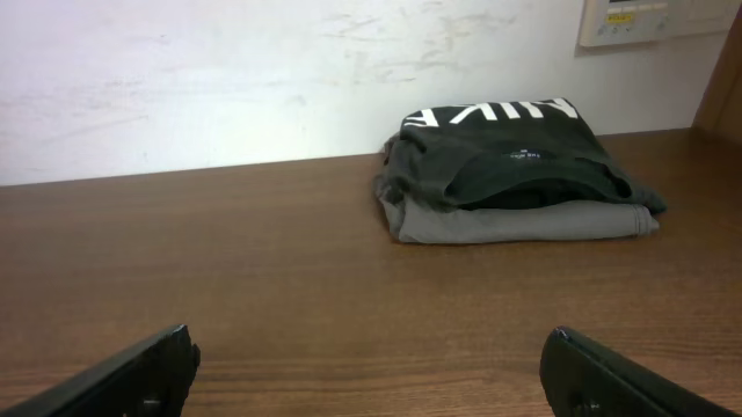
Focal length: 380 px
Q1. A crop window starts centred on the image; to bring it closer to the cloth at pixel (490, 155), should it slide right or left?
A1. right

Q2. Scanning sideways across the image, starting from which edge, left or right, would the cloth at pixel (490, 155) turn up later?
A2. left

